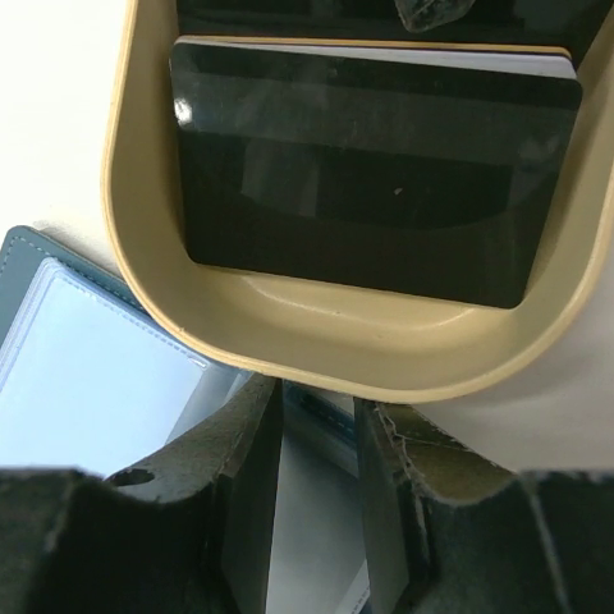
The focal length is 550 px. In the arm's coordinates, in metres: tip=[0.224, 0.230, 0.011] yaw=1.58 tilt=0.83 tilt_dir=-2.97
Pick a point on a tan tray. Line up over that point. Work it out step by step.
Tan tray: at (383, 346)
Where the gripper would land: (320, 367)
Offset right in the image ~ 0.018 m
Offset up in the image ~ 0.008 m
Image right, in the arm's axes = (cos(yaw), sin(yaw)) = (cos(1.58), sin(1.58)) = (-0.009, 1.000)
Image up, in the arm's axes = (-sin(yaw), cos(yaw)) = (-1.000, -0.009)
Move = offset right * image right + offset up * image up = 0.018 * (-0.009, 1.000) + 0.008 * (-1.000, -0.009) = (-0.008, 0.018) m
Target = tip + move = (0.224, 0.230) + (-0.008, 0.018) = (0.216, 0.248) m
Distance to move = sqrt((-0.008)**2 + 0.018**2) = 0.01970 m
Already lined up (within 0.02 m)? 0.01970 < 0.02, so yes
